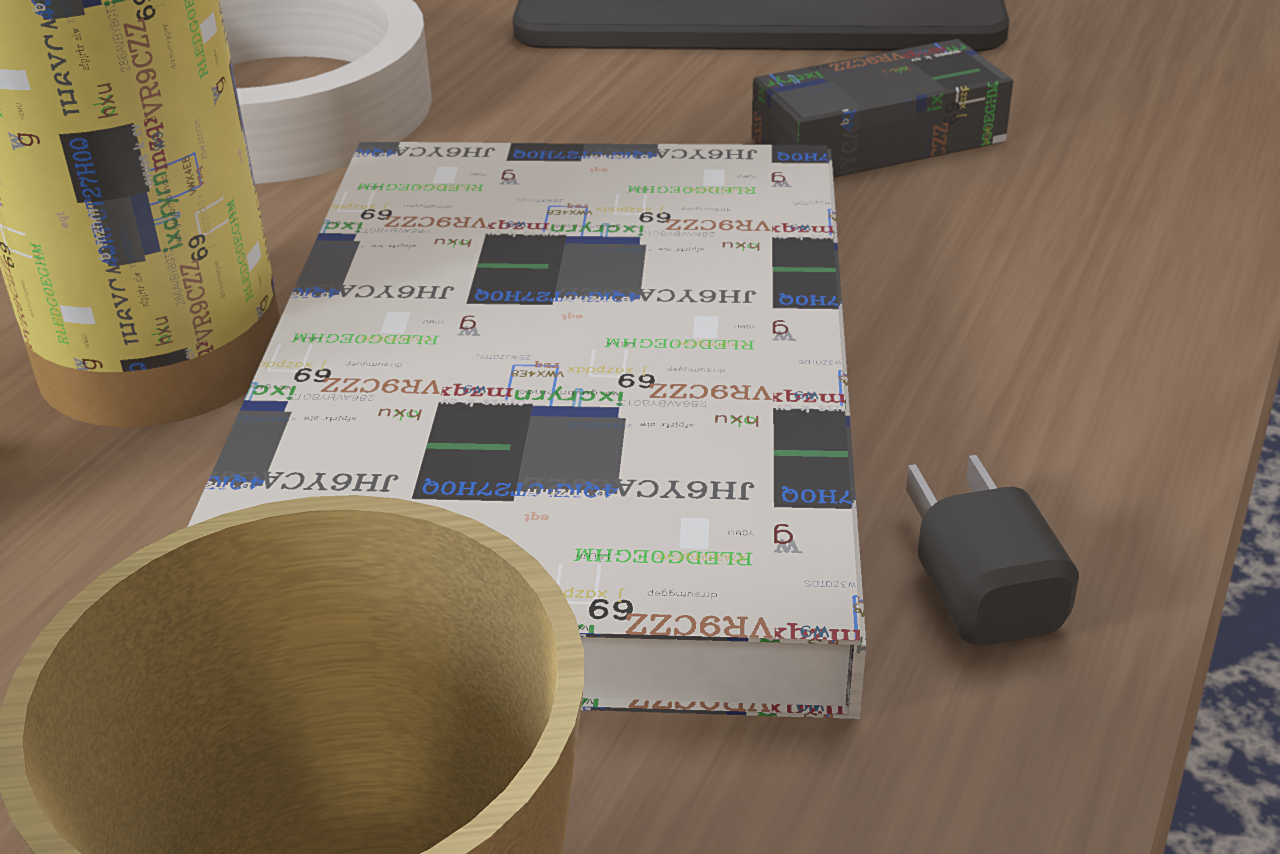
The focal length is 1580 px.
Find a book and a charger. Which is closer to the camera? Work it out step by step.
Book: at (594, 398), depth ≈ 32.2 cm
Charger: at (993, 559), depth ≈ 28.1 cm
Compare the depths: 28.1 < 32.2
Answer: charger
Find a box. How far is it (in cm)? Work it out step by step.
Pixel: (886, 106)
Edge pixels: (752, 135), (1012, 86)
Size in pixels = √((1012 − 752)² + (135 − 86)²) = 265 px
True size ≈ 7.3 cm
Distance = focal length × true size / size in pixels = 1580 × 7.3 / 265 = 43.5 cm
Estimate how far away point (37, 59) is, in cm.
29.8
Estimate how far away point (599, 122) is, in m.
0.465
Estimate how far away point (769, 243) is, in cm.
37.0
